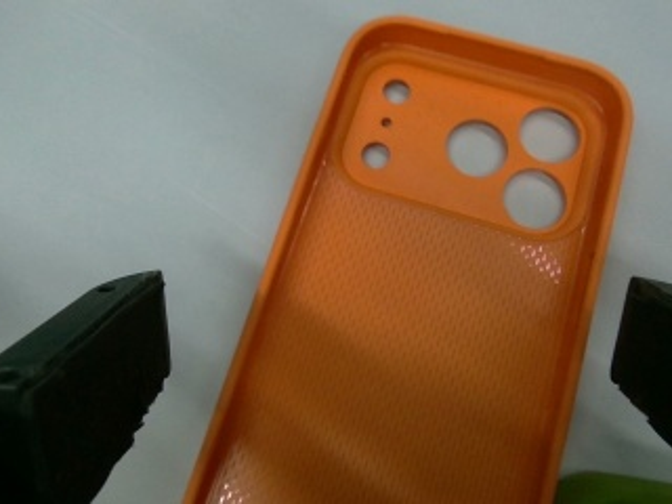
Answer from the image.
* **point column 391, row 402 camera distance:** 4.4 inches
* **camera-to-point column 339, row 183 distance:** 4.9 inches
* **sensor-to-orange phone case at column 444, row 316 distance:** 4.5 inches
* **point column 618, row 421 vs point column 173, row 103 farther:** point column 173, row 103
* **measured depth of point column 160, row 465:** 4.4 inches
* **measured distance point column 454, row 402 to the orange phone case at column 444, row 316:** 0.8 inches
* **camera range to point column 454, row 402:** 4.4 inches
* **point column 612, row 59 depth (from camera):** 5.1 inches
